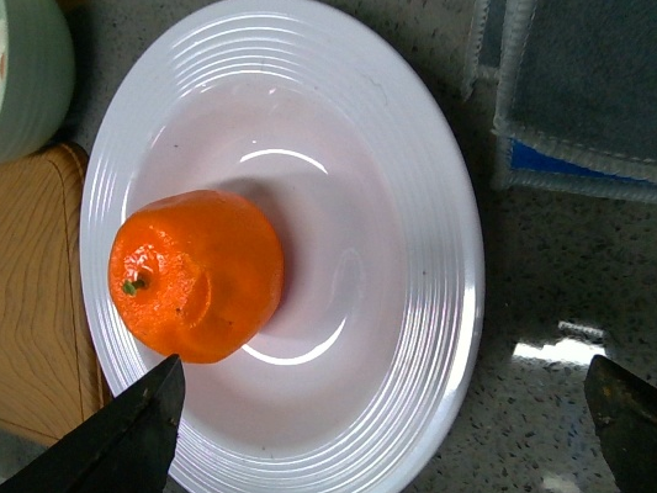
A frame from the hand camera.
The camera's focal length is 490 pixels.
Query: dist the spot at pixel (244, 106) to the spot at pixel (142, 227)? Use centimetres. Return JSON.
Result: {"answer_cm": 6.8}
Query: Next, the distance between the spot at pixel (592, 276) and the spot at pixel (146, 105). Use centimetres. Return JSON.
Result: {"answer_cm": 20.3}
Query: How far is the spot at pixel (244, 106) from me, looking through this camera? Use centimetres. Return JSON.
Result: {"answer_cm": 21.5}
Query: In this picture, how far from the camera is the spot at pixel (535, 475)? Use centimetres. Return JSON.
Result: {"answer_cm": 16.9}
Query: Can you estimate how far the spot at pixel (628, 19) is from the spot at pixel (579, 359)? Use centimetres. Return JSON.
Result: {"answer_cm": 10.4}
